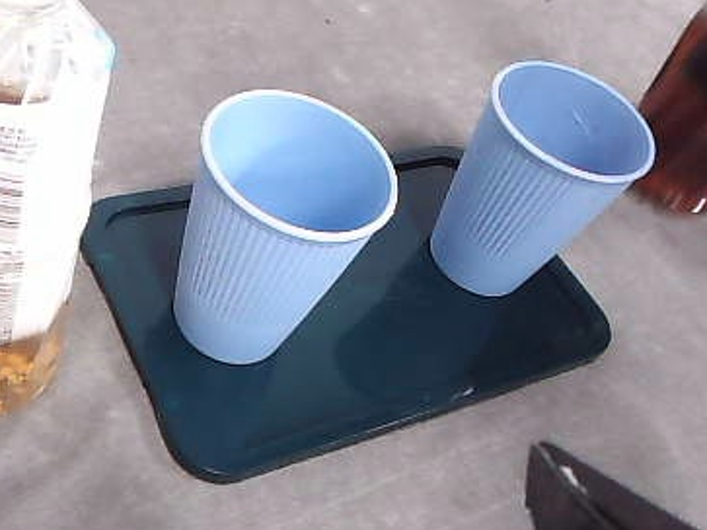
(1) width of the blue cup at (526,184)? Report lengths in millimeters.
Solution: 74 millimeters
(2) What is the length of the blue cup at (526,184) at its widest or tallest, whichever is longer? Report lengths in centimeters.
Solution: 12.2 centimeters
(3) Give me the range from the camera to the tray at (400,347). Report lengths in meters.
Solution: 0.447 meters
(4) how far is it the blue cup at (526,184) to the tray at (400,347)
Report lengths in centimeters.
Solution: 10.1 centimeters
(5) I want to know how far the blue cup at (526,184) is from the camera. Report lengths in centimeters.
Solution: 41.6 centimeters
